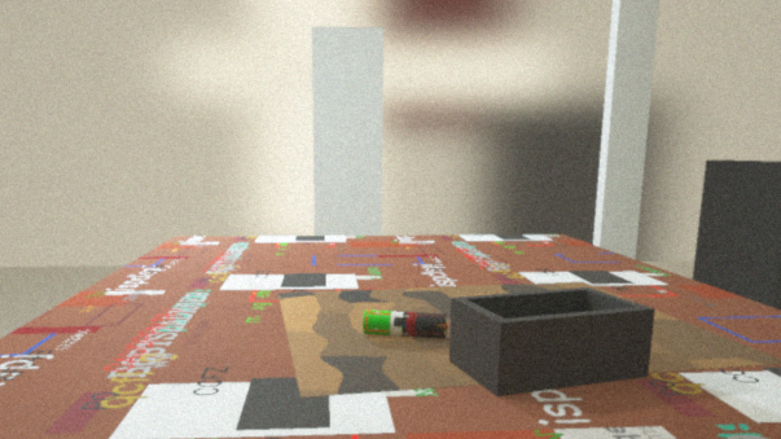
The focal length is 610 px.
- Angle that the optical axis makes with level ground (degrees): 6
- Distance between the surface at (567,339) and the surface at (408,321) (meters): 0.146
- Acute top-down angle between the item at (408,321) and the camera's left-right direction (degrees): 8
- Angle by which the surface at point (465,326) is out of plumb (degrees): 0
